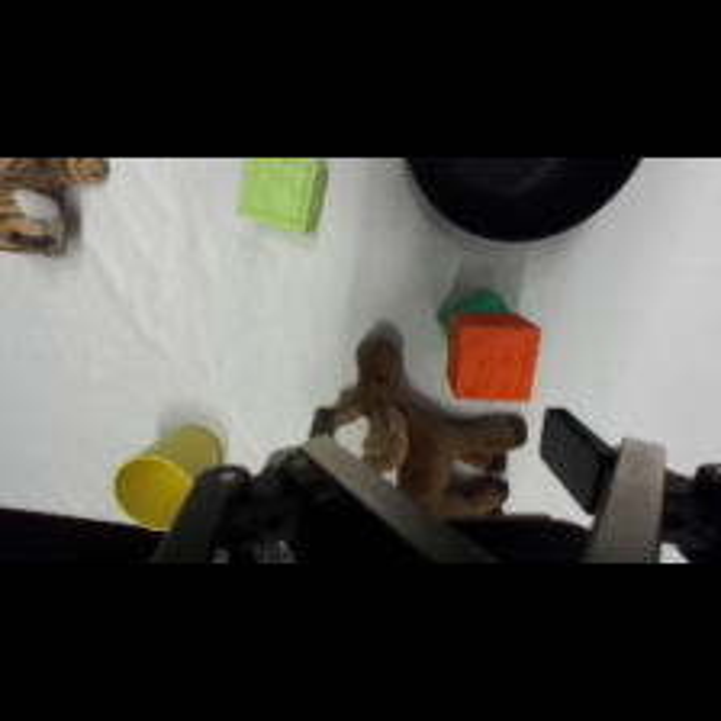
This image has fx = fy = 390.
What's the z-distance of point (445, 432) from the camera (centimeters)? 36.5 centimetres
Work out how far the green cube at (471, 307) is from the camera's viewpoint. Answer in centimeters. 33.0 centimetres
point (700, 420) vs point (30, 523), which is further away point (30, 523)
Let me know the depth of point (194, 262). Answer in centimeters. 37.0 centimetres
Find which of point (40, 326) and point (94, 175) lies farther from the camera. point (40, 326)
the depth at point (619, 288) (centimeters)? 35.5 centimetres
